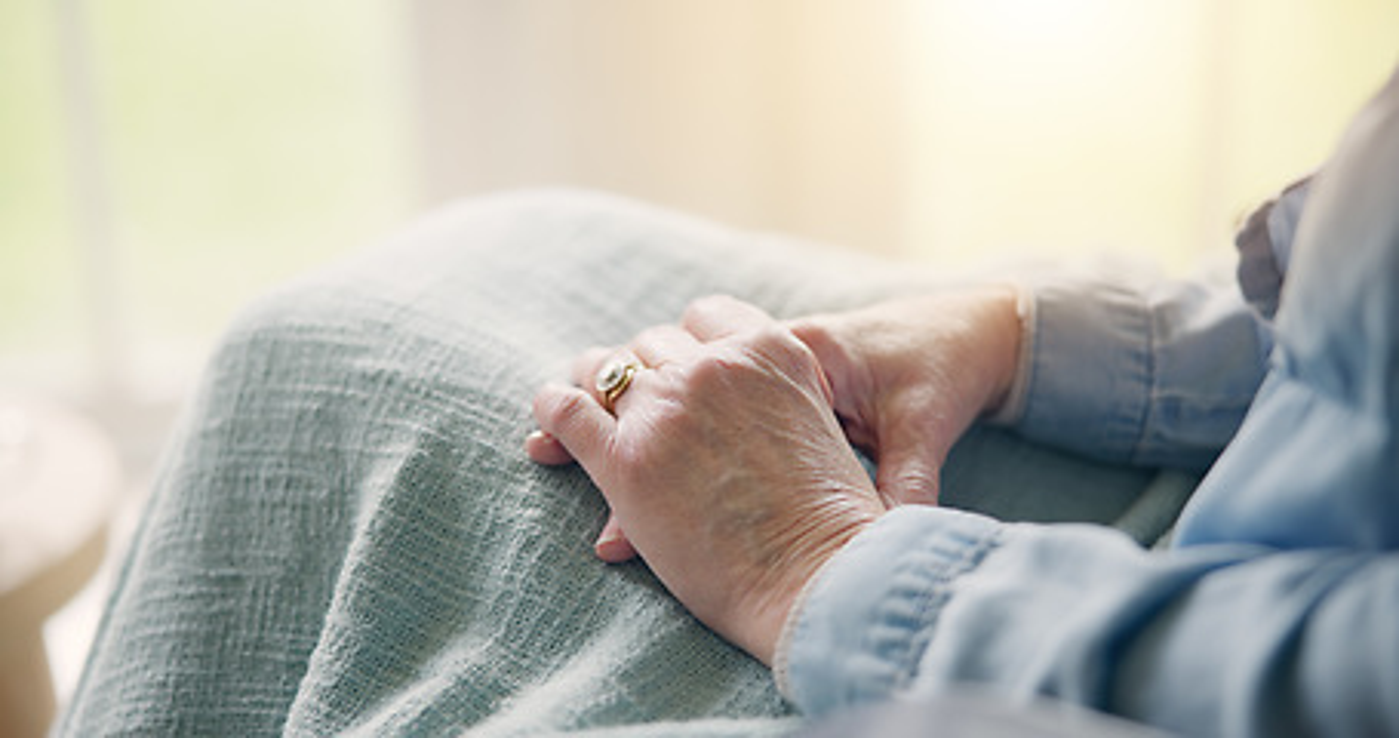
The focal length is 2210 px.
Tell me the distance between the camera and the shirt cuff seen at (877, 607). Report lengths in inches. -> ~30.8 inches.
